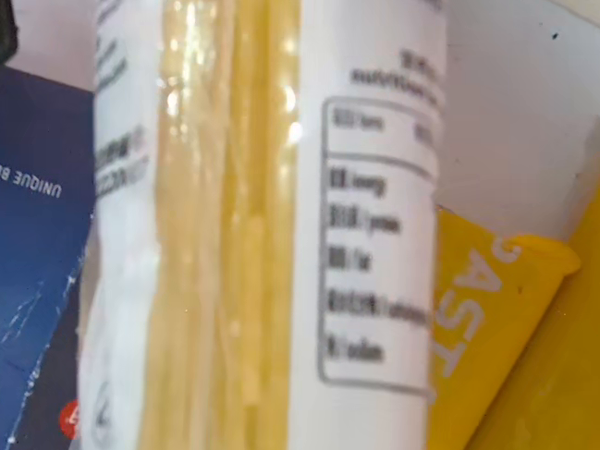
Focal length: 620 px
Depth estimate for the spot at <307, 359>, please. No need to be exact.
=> I'd estimate 6 cm.
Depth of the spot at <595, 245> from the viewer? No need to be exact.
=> The depth is 25 cm.
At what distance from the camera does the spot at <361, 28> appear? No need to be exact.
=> Maybe 7 cm.
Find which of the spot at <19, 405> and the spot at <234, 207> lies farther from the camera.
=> The more distant is the spot at <19, 405>.
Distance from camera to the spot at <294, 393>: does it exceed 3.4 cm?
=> Yes.
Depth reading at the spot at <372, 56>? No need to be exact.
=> Depth: 7 cm.
